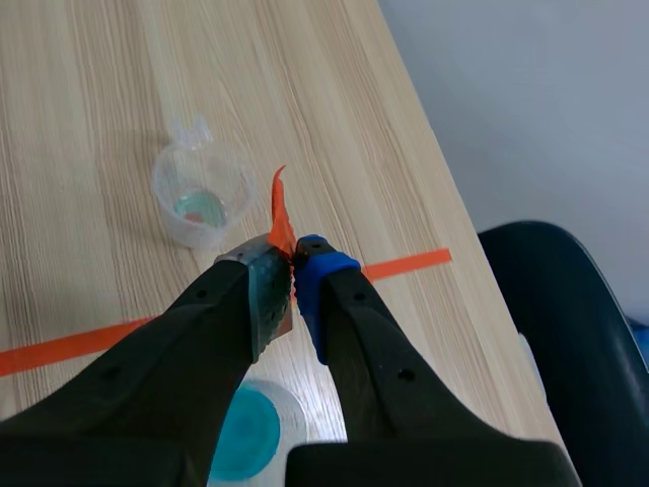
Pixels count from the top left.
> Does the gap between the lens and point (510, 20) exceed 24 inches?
yes
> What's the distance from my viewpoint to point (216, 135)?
about 19.0 inches
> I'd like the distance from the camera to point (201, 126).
about 16.0 inches
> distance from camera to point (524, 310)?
about 23.2 inches
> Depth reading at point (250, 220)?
about 18.2 inches
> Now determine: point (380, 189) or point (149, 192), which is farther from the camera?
point (380, 189)
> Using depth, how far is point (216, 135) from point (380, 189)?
about 8.9 inches
